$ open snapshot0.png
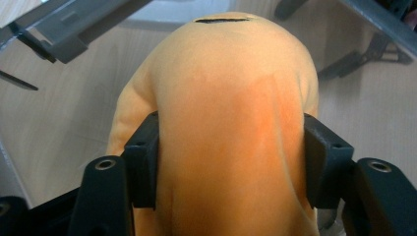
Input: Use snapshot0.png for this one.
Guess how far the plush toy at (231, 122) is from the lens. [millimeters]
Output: 80 mm
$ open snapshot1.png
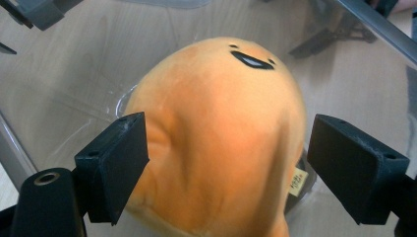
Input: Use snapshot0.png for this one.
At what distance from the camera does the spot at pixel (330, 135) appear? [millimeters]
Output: 81 mm
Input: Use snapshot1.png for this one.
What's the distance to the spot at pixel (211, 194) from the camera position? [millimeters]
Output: 104 mm
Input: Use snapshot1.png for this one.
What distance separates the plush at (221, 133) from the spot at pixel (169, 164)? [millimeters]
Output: 32 mm
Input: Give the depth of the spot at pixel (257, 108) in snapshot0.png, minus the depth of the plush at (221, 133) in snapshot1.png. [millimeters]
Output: -25 mm
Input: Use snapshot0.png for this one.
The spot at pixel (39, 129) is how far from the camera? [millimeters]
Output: 226 mm
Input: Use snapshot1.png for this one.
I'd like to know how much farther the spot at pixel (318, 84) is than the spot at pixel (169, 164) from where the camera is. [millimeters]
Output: 115 mm
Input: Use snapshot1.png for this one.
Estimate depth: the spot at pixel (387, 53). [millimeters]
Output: 234 mm
